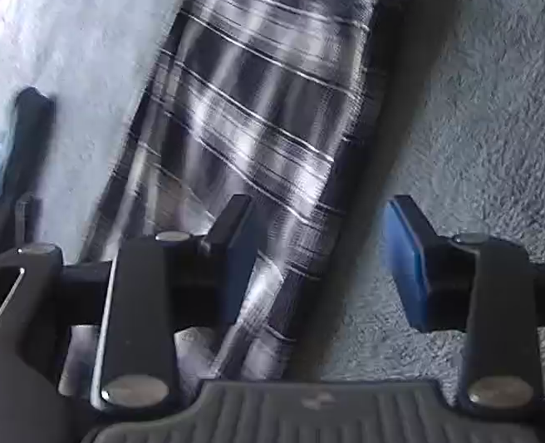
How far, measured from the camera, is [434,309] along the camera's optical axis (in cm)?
9.0

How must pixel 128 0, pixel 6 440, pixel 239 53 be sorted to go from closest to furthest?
pixel 6 440
pixel 239 53
pixel 128 0

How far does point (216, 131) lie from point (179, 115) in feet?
0.144

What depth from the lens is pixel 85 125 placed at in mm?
488

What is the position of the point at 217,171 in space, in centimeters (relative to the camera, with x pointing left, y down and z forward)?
(3.0, -2.7, 33.9)

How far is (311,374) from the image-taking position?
26.5cm

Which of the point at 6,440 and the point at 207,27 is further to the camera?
the point at 207,27

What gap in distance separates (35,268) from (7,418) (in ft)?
0.099

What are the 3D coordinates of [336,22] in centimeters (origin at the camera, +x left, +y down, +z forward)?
(-3.1, -9.5, 28.7)

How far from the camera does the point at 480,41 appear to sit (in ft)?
0.760

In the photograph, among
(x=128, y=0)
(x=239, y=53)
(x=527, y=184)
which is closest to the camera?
(x=527, y=184)

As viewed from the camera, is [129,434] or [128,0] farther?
[128,0]

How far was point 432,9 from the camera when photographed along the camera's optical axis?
252 mm

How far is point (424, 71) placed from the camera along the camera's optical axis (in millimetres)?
250

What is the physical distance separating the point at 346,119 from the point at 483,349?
0.214 metres

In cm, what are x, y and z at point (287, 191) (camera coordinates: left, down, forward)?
(-0.7, -1.4, 29.3)

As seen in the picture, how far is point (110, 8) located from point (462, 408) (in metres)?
0.517

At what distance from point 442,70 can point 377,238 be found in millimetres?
75

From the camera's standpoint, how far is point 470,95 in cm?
23.2

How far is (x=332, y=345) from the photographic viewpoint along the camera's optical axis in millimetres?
261

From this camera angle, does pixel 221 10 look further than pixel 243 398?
Yes

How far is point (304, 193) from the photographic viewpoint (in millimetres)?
283

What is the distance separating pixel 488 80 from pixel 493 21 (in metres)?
0.026
